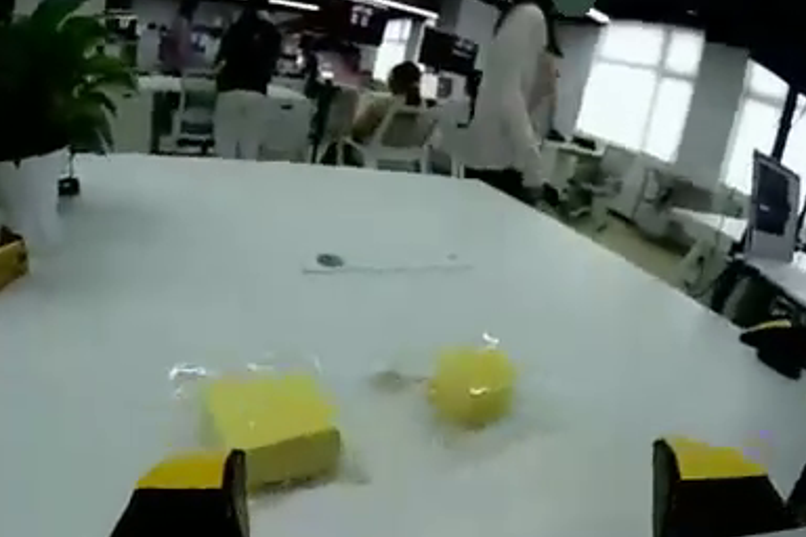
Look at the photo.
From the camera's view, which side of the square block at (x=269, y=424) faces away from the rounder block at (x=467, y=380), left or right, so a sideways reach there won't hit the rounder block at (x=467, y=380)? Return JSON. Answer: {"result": "left"}
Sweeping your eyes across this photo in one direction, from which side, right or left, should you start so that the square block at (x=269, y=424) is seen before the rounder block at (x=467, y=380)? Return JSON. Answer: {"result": "left"}
